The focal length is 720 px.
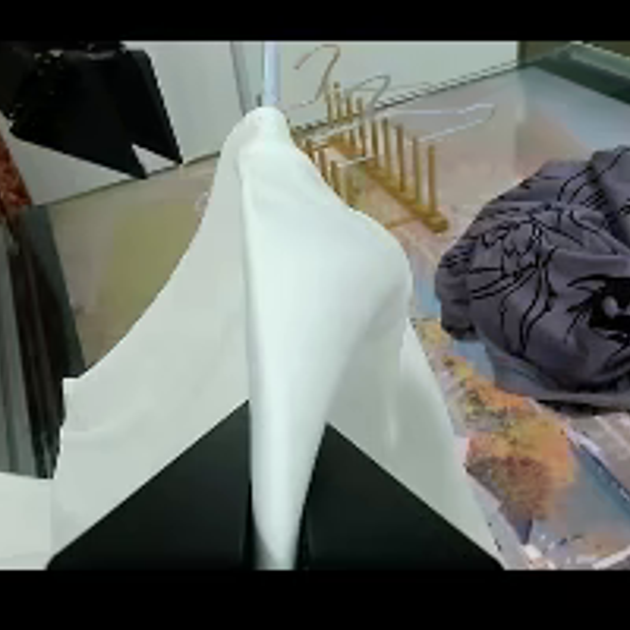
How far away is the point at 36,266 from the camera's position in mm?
964

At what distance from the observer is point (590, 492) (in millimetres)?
546

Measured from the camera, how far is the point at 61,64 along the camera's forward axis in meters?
0.455

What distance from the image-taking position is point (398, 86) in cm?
135.7

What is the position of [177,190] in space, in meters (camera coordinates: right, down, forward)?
(-0.214, -0.194, 1.119)

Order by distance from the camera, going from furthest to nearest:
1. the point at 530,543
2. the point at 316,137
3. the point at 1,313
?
the point at 316,137 > the point at 1,313 > the point at 530,543

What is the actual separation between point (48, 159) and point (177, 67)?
0.905ft

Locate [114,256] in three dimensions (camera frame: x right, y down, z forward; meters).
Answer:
(-0.270, -0.079, 0.962)

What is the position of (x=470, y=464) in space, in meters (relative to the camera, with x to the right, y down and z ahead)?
(0.124, 0.120, 0.581)

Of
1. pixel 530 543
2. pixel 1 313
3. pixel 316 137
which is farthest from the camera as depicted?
pixel 316 137

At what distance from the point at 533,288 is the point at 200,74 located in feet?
2.569

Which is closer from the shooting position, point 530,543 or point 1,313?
point 530,543

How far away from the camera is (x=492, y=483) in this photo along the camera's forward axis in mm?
563

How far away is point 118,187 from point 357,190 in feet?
1.329

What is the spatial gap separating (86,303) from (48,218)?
0.289 m

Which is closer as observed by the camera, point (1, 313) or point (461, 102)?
point (1, 313)

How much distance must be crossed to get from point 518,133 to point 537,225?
1.764 feet

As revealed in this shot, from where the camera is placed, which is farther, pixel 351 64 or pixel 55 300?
pixel 351 64

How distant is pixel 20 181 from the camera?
1233 mm

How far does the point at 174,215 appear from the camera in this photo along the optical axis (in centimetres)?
104.6

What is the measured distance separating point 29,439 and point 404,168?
634 mm

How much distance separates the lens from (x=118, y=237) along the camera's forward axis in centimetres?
100.8

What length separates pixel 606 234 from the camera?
0.616 metres
